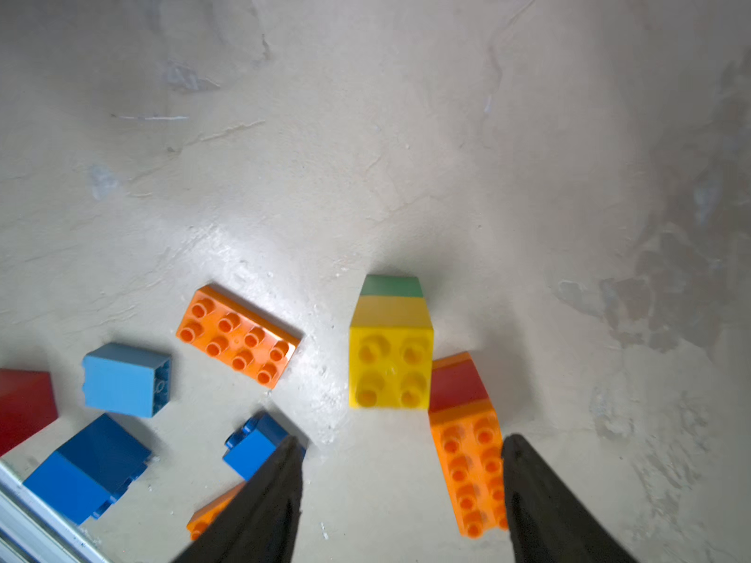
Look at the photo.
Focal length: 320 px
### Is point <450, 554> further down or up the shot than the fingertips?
down

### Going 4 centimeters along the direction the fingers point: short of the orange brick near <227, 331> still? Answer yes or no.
yes

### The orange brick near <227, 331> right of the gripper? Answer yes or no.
no

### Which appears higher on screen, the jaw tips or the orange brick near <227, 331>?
the orange brick near <227, 331>

